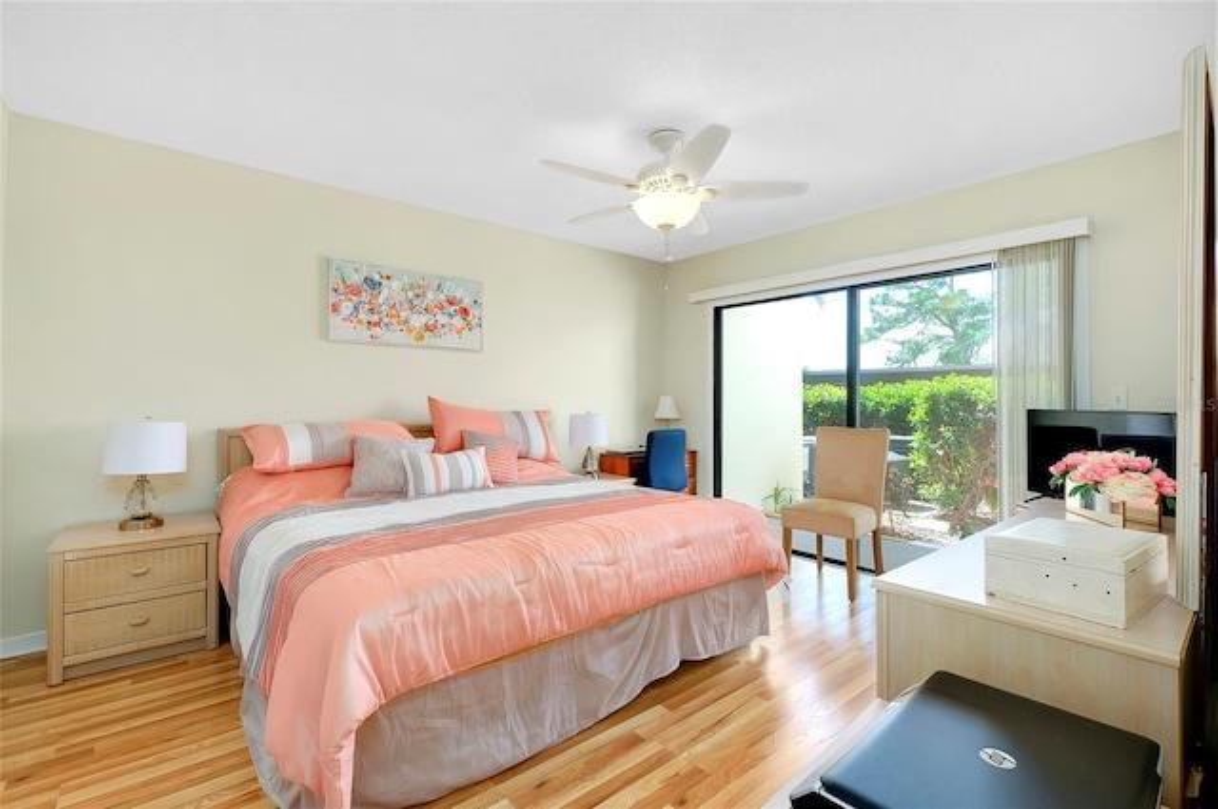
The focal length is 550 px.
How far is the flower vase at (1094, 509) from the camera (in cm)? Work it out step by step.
Endpoints: (1064, 501), (1123, 514)
Physical size ≈ 20.0 cm
Size in the image = sqrt((1123 - 1064)^2 + (514 - 501)^2) = 60 px
Depth = focal length * physical size / size in the image = 550 * 20.0 / 60 = 183.3 cm
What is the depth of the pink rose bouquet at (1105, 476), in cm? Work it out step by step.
Endpoints: (1050, 480), (1175, 480)
Physical size ≈ 34.7 cm
Size in the image = 1175 - 1050 = 125 px
Depth = focal length * physical size / size in the image = 550 * 34.7 / 125 = 152.7 cm
